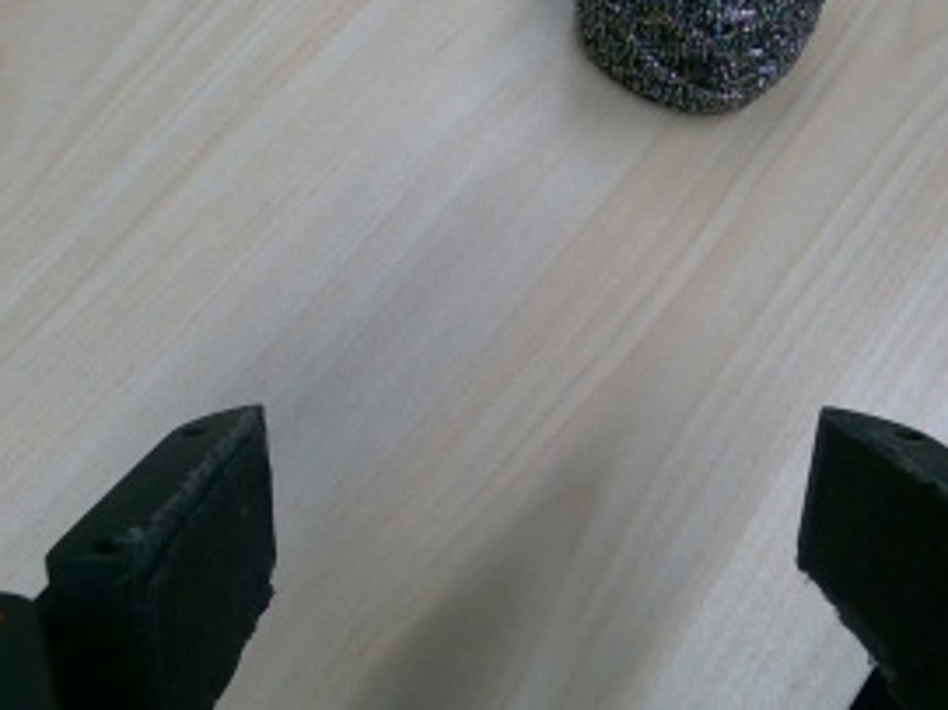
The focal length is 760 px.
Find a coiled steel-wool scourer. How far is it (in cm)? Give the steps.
Pixel: (697, 47)
Opposite edges: (585, 48), (799, 48)
Apparent size = 799 - 585 = 214 px
Real size ~ 4.9 cm
Depth = focal length * real size / apparent size = 760 * 4.9 / 214 = 17.4 cm
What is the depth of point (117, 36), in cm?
19.5
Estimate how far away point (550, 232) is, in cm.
18.1
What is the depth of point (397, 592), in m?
0.162
